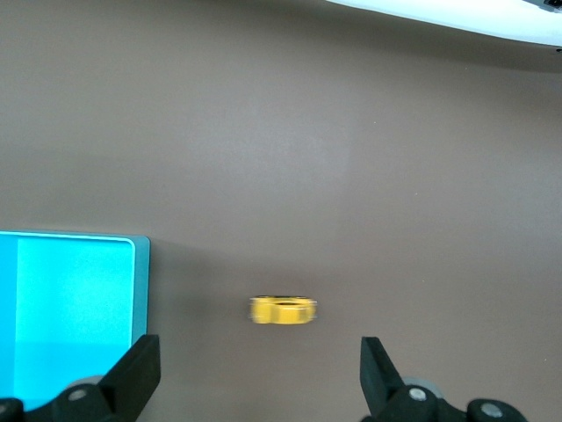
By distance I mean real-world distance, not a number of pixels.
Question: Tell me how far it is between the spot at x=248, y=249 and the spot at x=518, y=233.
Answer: I'd say 0.524m.

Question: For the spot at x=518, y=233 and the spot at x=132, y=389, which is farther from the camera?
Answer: The spot at x=518, y=233 is the farther one.

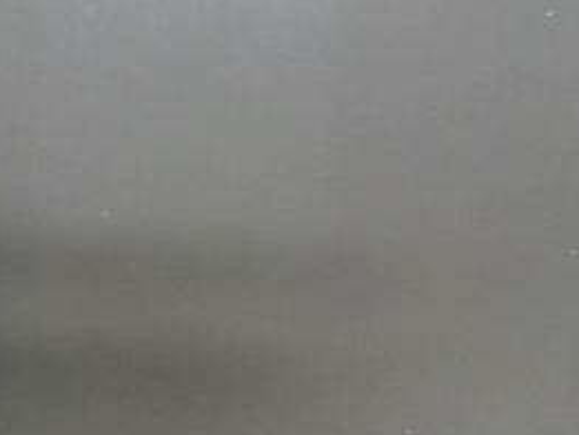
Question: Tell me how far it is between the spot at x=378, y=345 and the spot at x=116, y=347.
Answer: I'd say 0.184m.

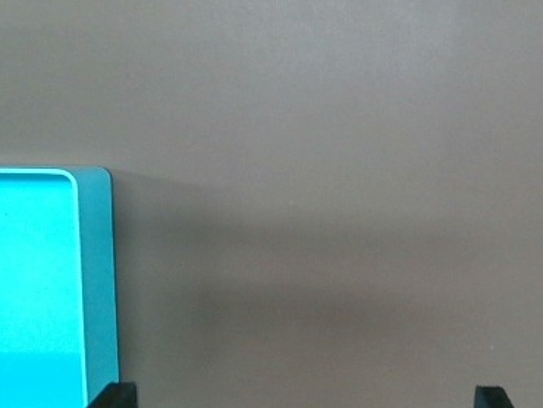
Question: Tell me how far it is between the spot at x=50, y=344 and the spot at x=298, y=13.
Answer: I'd say 0.431m.

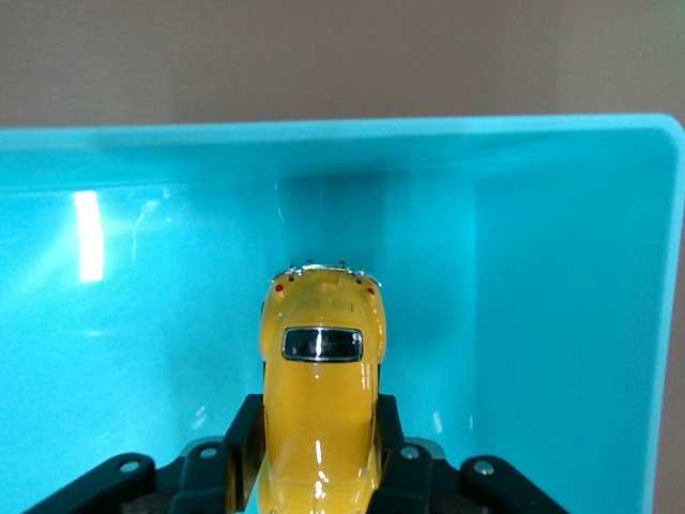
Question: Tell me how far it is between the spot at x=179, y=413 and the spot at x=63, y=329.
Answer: I'd say 0.065m.

